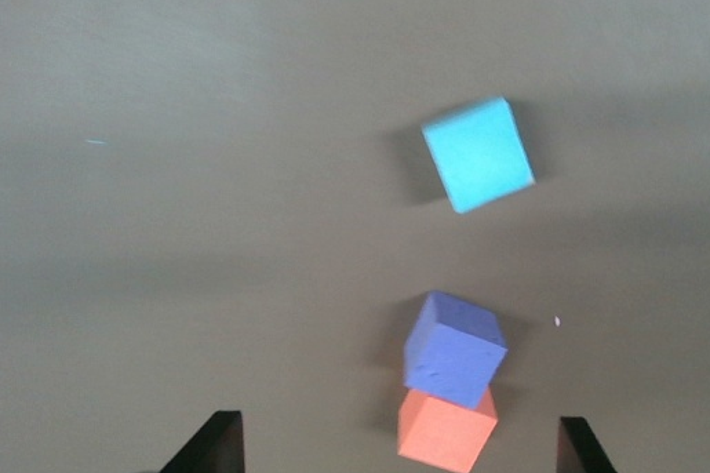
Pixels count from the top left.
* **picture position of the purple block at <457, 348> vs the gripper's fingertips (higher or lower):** higher
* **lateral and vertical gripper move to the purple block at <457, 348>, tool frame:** 2.7 cm right and 4.1 cm down
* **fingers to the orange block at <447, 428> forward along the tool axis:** 25.9 cm
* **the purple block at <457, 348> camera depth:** 40.8 cm
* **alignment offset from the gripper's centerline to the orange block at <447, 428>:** 2.0 cm right and 11.3 cm down
